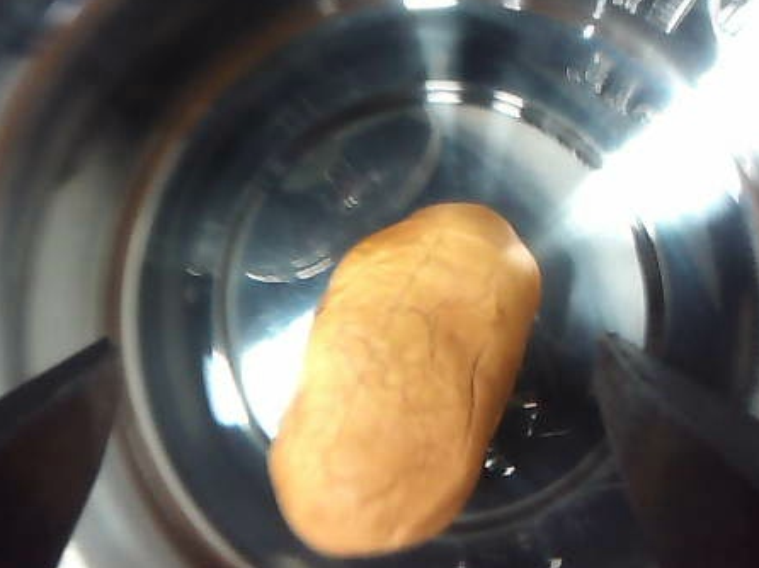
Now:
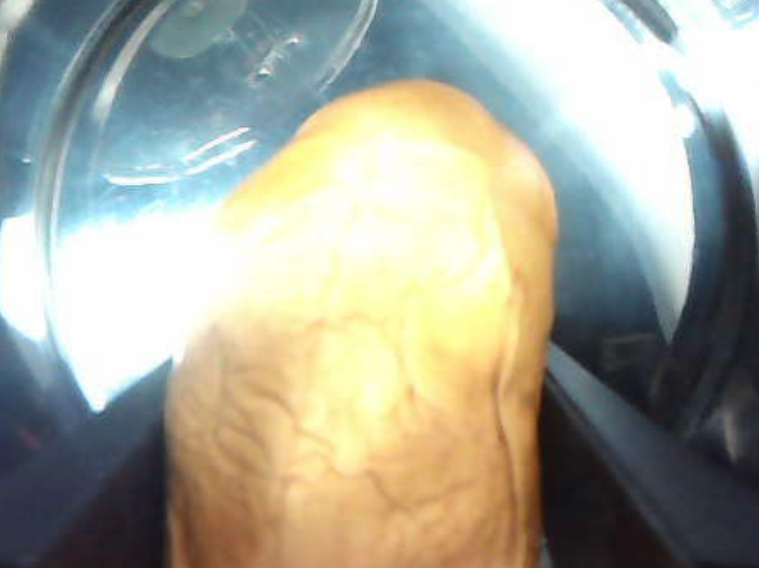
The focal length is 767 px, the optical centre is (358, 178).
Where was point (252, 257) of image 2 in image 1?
[366, 273]
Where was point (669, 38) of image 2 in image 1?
[615, 179]
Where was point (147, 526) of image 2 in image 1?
on the gripper
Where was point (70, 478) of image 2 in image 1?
on the gripper
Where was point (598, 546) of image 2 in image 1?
on the gripper
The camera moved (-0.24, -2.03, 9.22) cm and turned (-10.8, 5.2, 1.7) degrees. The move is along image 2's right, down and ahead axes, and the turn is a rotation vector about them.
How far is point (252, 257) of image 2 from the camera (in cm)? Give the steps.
Match in image 1: (366, 273)
Lens distortion: small
Corrected for the turn = (366, 273) rotated by (10.8, -5.2, -1.7) degrees = (297, 129)
Parallax in y = 129 − 257 = -128 px
Pixels from centre = 129 − 178 = -49 px
Depth = (focal length × move down − pixels from centre × move ahead) / parallax = (767 × (-2.03) − (-49) × 9.22) / (-128) = (-1557.01 − (-451.78)) / (-128) = -1105.23 / (-128) = 8.6 cm
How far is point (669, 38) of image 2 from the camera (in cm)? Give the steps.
Match in image 1: (615, 179)
Lens distortion: small
Corrected for the turn = (615, 179) rotated by (10.8, -5.2, -1.7) degrees = (541, 28)
Parallax in x = 541 − 669 = -128 px
Pixels from centre = 541 − 358 = 183 px
Depth = (focal length × move right − pixels from centre × move ahead) / parallax = (767 × (-0.24) − 183 × 9.22) / (-128) = (-184.08 − 1687.26) / (-128) = -1871.34 / (-128) = 14.6 cm
